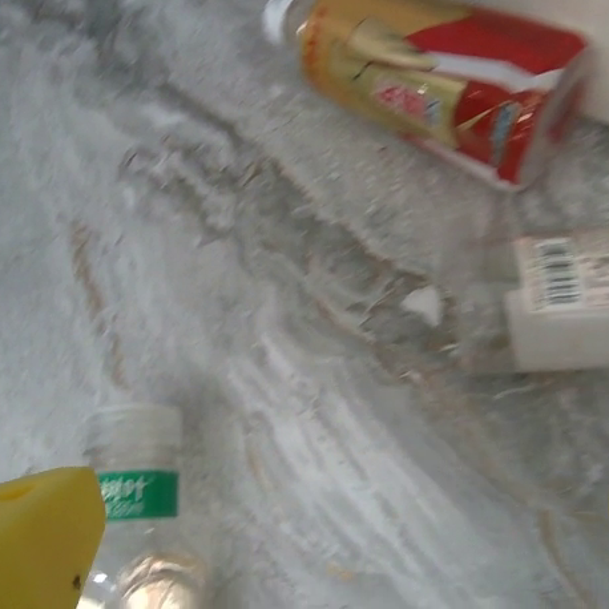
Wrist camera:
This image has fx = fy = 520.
The gripper should point straight at the red-and-gold labelled bottle. How far must it move in each in-plane direction in meters? Use a full sentence. -> Getting the TCP in line with the red-and-gold labelled bottle takes 0.041 metres to the right and 0.056 metres up.
0.32 metres forward along the gripper axis — would that still leave it short of the red-and-gold labelled bottle? Answer yes or no. -> No
